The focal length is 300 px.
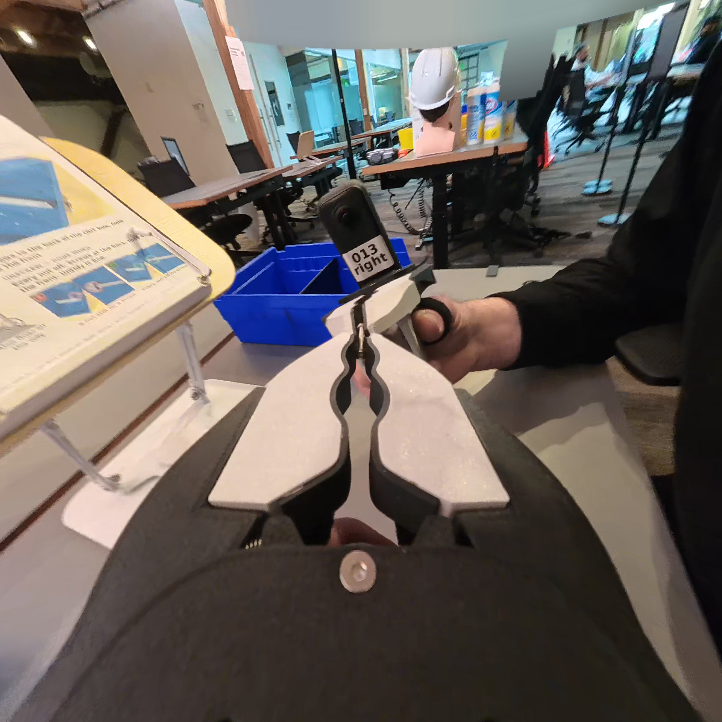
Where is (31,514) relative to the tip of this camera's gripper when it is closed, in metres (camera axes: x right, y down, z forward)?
(-0.369, 0.183, 0.197)

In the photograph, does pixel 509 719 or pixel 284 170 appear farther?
pixel 284 170

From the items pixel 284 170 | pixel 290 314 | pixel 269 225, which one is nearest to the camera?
pixel 290 314

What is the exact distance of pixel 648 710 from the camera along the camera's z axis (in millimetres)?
38

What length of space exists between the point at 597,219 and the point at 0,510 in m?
3.479

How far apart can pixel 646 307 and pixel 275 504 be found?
1.393 feet

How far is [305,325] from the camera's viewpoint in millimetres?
468

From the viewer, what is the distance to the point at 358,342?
0.134 metres

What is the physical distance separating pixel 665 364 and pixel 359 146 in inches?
204.00

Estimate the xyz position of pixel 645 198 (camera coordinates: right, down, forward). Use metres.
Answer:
(0.274, -0.157, 0.292)

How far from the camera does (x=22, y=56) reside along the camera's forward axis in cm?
472.2

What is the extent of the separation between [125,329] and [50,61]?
8.340 metres

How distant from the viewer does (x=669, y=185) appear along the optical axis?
266mm

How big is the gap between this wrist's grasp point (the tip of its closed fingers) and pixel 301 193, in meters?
3.667

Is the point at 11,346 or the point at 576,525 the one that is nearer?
the point at 576,525

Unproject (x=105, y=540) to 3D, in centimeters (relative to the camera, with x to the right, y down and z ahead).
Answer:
(-24.9, 17.5, 29.6)

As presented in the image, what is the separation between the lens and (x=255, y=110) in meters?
3.747

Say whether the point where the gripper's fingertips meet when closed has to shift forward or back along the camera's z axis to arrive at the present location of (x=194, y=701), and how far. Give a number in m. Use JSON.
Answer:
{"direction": "back", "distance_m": 0.106}

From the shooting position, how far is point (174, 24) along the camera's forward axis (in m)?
4.559

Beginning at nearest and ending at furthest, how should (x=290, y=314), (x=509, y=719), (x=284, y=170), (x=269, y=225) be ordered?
(x=509, y=719) < (x=290, y=314) < (x=284, y=170) < (x=269, y=225)

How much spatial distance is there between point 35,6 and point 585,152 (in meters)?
8.492

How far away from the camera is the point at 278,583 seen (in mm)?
47

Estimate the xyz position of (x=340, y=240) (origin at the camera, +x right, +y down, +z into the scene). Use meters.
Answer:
(-0.018, -0.106, 0.265)

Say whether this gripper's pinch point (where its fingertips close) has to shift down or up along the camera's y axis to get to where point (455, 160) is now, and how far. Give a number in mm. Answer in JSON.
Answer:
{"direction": "up", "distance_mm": 902}

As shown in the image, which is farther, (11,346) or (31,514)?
(31,514)

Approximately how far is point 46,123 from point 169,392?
739.8cm

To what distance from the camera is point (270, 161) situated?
4.017 meters
